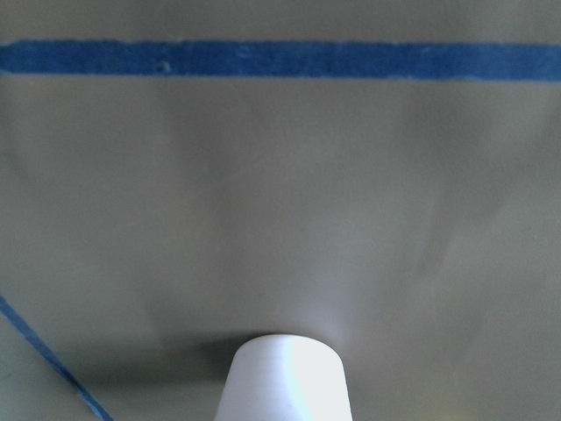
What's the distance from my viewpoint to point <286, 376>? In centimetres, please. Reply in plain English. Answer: Its depth is about 18.3 centimetres.
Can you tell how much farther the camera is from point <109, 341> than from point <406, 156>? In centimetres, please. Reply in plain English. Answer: That's about 10.3 centimetres.
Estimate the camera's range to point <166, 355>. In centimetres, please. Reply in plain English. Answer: Estimated at 23.2 centimetres.
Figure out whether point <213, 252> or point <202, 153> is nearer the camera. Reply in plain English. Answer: The nearer one is point <202, 153>.
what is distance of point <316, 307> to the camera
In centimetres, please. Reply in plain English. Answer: It's 18.4 centimetres away.
